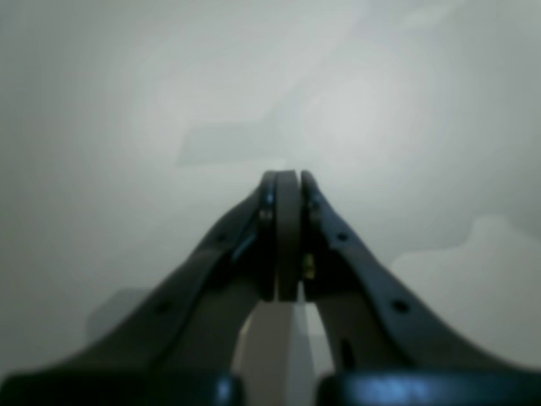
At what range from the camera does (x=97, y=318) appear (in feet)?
0.42

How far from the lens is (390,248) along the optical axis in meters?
0.13

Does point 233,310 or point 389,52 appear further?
point 389,52

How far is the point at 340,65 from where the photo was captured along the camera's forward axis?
0.435ft

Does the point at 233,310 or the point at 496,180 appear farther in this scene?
the point at 496,180

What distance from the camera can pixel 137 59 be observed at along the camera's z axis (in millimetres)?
131

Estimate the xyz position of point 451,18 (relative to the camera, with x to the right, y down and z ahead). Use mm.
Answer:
(81, -82, 132)

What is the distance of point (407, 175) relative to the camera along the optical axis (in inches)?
5.22

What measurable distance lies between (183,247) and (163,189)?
26 millimetres

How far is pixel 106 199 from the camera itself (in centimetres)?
13.1

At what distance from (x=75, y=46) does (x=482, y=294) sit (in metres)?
0.21

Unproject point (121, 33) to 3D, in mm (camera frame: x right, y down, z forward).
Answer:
(-62, -71, 131)

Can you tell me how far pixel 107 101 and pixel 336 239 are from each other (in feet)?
0.37

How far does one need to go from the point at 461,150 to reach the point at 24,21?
0.638 ft

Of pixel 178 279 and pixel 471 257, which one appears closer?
pixel 178 279

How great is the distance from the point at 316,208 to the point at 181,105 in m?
0.08

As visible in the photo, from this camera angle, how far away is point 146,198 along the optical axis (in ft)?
0.43

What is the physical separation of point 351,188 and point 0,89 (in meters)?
0.15

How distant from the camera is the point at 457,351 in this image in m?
0.05

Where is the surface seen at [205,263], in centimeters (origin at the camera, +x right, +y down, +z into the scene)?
(-1.6, 1.5, 7.6)

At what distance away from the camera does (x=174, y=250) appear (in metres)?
0.13
